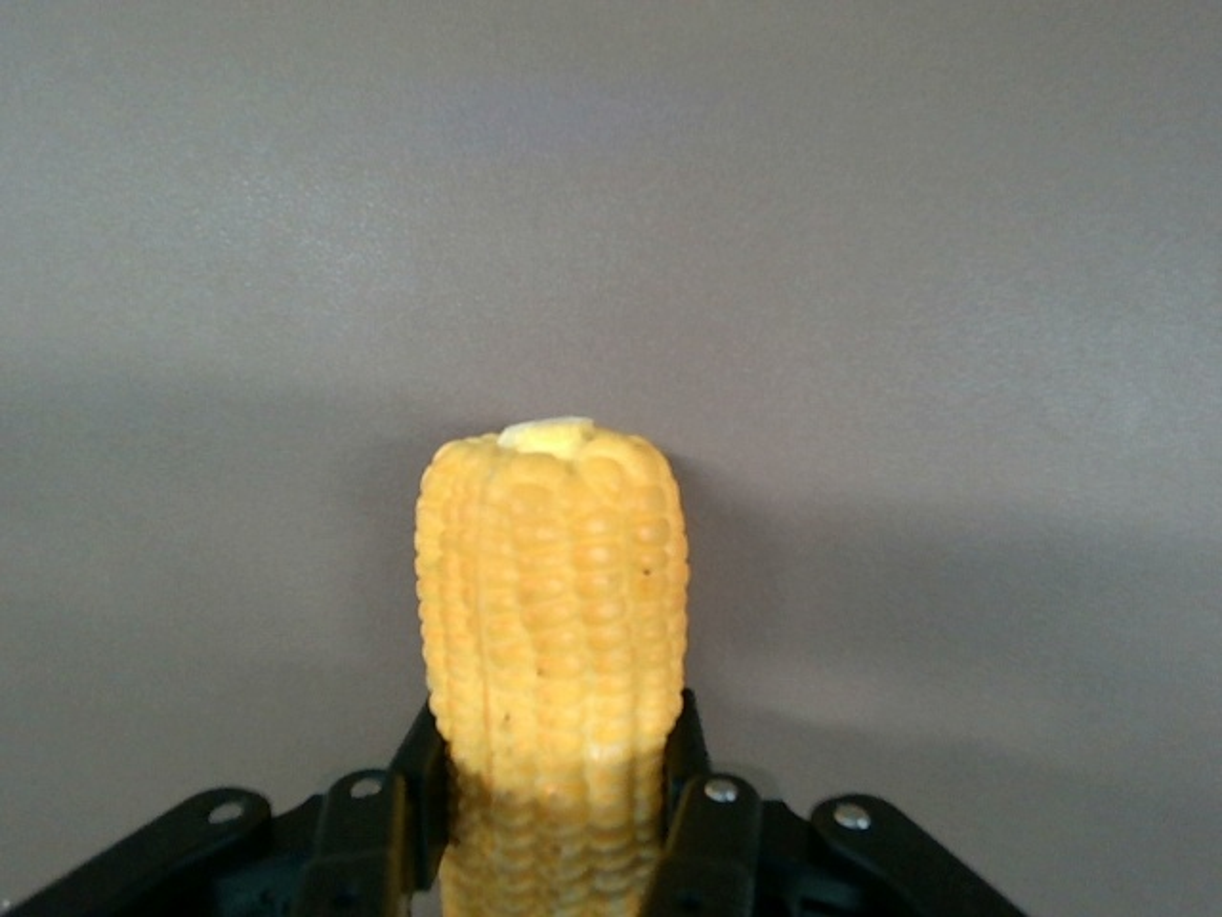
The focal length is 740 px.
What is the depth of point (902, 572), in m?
0.159
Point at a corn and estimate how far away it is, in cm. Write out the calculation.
Position in the image: (548, 520)
Endpoints: (426, 667), (682, 667)
Size in pixels = 682 − 426 = 256 px
Actual size ≈ 4.7 cm
Distance = focal length × actual size / size in pixels = 740 × 4.7 / 256 = 13.6 cm
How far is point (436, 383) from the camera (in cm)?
16.0
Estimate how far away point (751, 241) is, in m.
0.154
